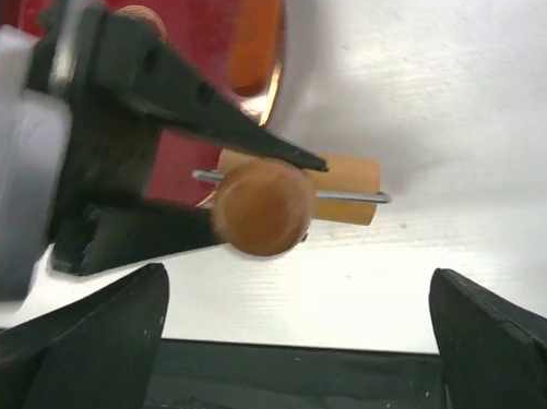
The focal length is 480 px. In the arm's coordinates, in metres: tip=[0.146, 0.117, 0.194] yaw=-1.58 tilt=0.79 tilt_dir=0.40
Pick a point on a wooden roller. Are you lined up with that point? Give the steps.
Wooden roller: pixel (353, 175)
Where the gripper would land, going straight down: (407, 198)
Gap right in the picture ≈ -0.011 m
Gap up in the picture ≈ 0.023 m
Picture right, in the arm's axes = (cos(yaw), sin(yaw)) = (cos(-1.58), sin(-1.58)) = (-0.009, -1.000)
Picture up, in the arm's axes = (-sin(yaw), cos(yaw)) = (1.000, -0.009)
Move = gap right * picture right + gap up * picture up = -0.011 * (-0.009, -1.000) + 0.023 * (1.000, -0.009) = (0.023, 0.011) m
New position = tip + move = (0.146, 0.117) + (0.023, 0.011) = (0.169, 0.128) m
Length of the move = sqrt(0.023^2 + 0.011^2) = 0.025 m
Lined up (within 0.02 m)? 0.025 >= 0.02, so no
